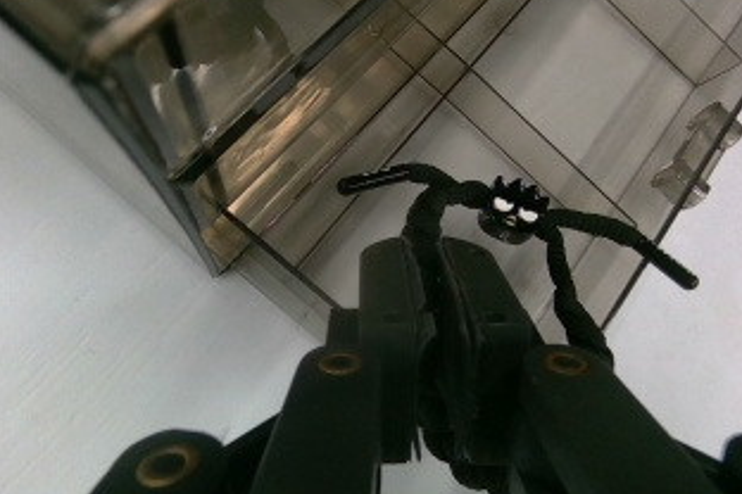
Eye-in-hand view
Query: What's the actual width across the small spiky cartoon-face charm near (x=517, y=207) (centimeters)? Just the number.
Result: 1.0
